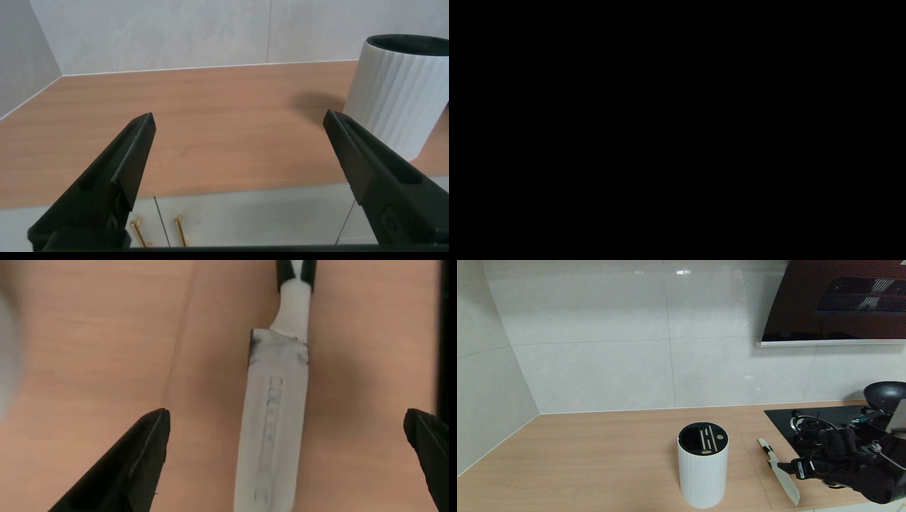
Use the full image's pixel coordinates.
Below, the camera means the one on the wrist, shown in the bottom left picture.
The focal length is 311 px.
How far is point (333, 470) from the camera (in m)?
0.210
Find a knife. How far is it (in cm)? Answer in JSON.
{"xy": [272, 432], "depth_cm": 20.4}
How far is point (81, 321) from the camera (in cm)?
24.2
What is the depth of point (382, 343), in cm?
22.7
